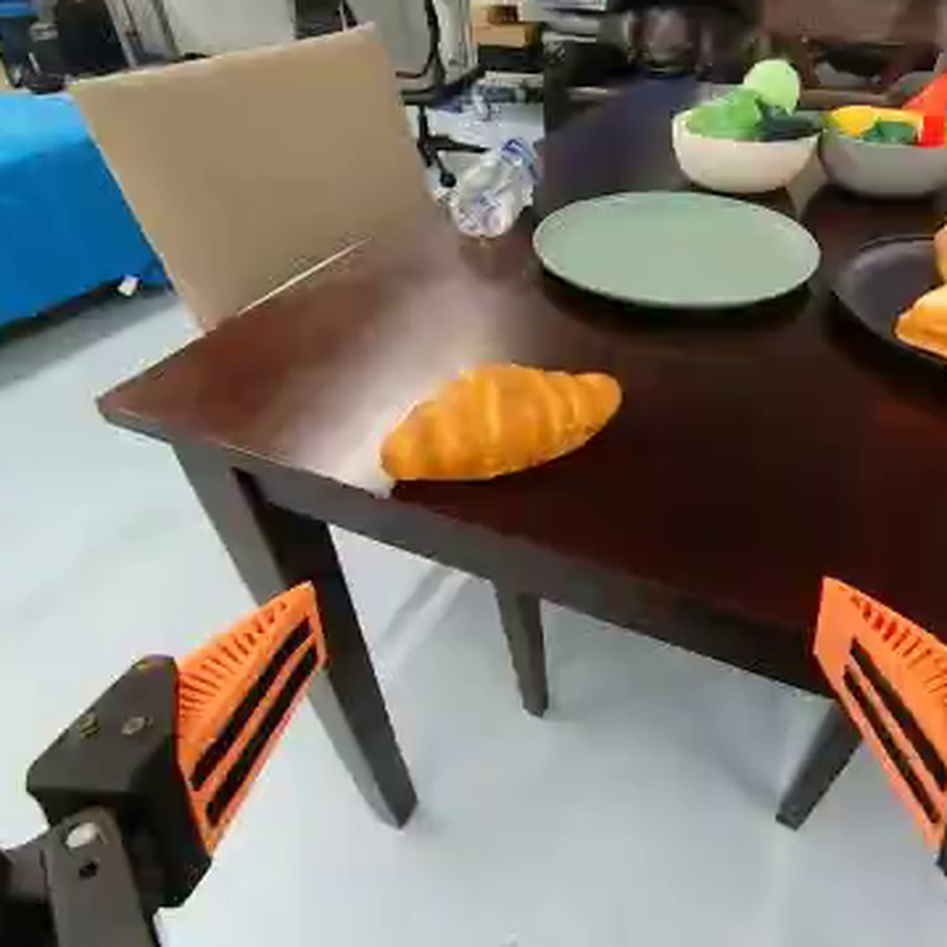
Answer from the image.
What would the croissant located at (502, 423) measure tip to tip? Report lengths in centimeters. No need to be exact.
Looks like 12 centimeters.
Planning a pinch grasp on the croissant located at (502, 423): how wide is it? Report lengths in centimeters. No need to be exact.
Roughly 6 centimeters.
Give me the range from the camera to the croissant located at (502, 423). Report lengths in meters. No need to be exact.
The depth is 0.34 meters.
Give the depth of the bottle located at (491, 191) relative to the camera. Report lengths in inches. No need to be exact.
Around 23 inches.
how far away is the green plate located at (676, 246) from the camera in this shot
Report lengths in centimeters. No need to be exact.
Estimated at 60 centimeters.
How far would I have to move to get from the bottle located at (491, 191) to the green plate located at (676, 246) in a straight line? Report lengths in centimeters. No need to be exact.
About 18 centimeters, straight-line.
